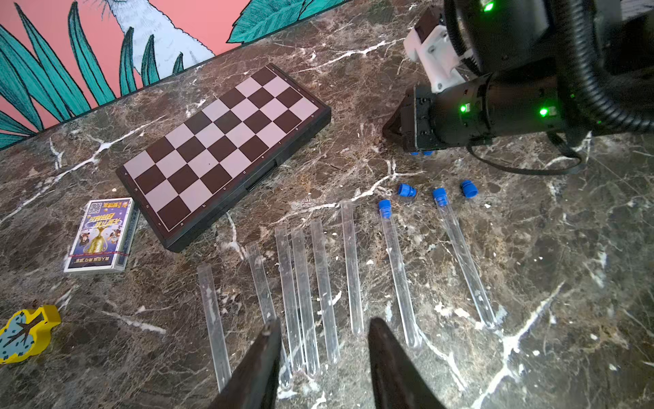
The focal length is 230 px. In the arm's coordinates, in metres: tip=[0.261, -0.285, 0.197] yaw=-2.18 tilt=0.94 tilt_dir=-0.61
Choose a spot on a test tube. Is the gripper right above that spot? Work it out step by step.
Test tube: pixel (346, 205)
Where the gripper would land: (323, 325)
Gap right in the picture ≈ 0.033 m
Gap up in the picture ≈ 0.136 m
Picture right, in the arm's axes = (cos(yaw), sin(yaw)) = (cos(-2.18), sin(-2.18)) = (-0.572, -0.820)
Picture up, in the arm's axes = (-sin(yaw), cos(yaw)) = (0.820, -0.572)
Move = gap right × picture right + gap up × picture up = 0.033 × (-0.572, -0.820) + 0.136 × (0.820, -0.572) = (0.093, -0.105) m
Goal = tip + move = (0.261, -0.285) + (0.093, -0.105) = (0.354, -0.390) m
Distance to move = √(0.093² + (-0.105)²) = 0.140 m
Lined up (within 0.02 m)? 0.140 ≥ 0.02, so no
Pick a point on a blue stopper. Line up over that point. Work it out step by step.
Blue stopper: pixel (468, 188)
Where the gripper would land: (323, 325)
Gap right in the picture ≈ 0.198 m
Gap up in the picture ≈ 0.152 m
Picture right, in the arm's axes = (cos(yaw), sin(yaw)) = (cos(-2.18), sin(-2.18)) = (-0.572, -0.820)
Picture up, in the arm's axes = (-sin(yaw), cos(yaw)) = (0.820, -0.572)
Move = gap right × picture right + gap up × picture up = 0.198 × (-0.572, -0.820) + 0.152 × (0.820, -0.572) = (0.011, -0.249) m
Goal = tip + move = (0.261, -0.285) + (0.011, -0.249) = (0.272, -0.534) m
Distance to move = √(0.011² + (-0.249)²) = 0.249 m
Lined up before moving (within 0.02 m)? 0.249 ≥ 0.02, so no
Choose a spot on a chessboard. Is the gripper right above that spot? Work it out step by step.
Chessboard: pixel (201, 168)
Where the gripper would land: (323, 325)
Gap right in the picture ≈ -0.163 m
Gap up in the picture ≈ 0.178 m
Picture right, in the arm's axes = (cos(yaw), sin(yaw)) = (cos(-2.18), sin(-2.18)) = (-0.572, -0.820)
Picture up, in the arm's axes = (-sin(yaw), cos(yaw)) = (0.820, -0.572)
Move = gap right × picture right + gap up × picture up = -0.163 × (-0.572, -0.820) + 0.178 × (0.820, -0.572) = (0.239, 0.032) m
Goal = tip + move = (0.261, -0.285) + (0.239, 0.032) = (0.500, -0.253) m
Distance to move = √(0.239² + 0.032²) = 0.241 m
Lined up (within 0.02 m)? 0.241 ≥ 0.02, so no
